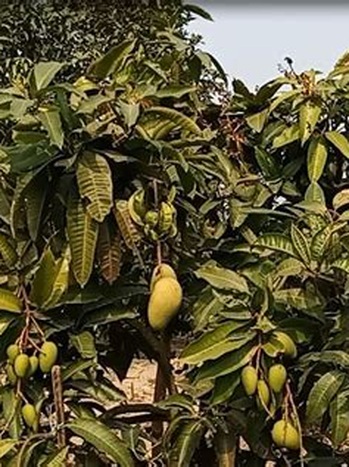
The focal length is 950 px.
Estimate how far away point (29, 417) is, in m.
1.593
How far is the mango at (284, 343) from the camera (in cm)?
149.0
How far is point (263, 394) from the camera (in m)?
1.454
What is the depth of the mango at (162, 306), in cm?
154.2
